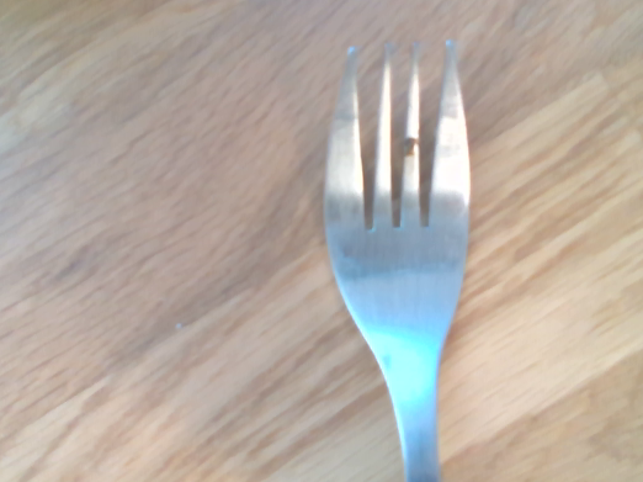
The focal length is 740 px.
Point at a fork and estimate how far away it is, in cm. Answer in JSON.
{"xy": [398, 273], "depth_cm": 14.2}
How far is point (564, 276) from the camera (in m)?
0.144
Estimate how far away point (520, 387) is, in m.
0.143
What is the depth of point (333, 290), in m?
0.145
